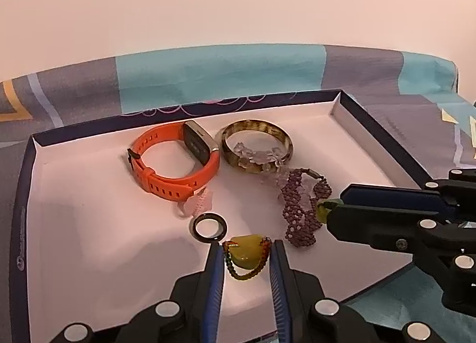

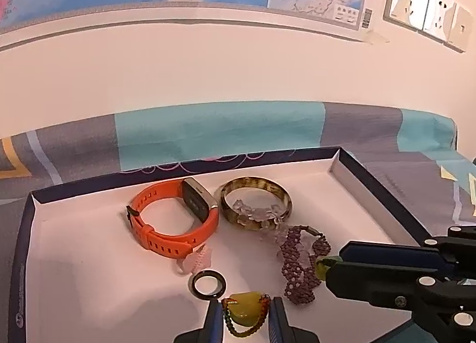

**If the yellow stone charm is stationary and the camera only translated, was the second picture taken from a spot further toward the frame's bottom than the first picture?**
No

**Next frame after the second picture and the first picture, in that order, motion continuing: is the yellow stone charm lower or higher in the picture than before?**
Higher

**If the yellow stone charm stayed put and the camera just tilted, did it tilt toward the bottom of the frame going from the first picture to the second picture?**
No

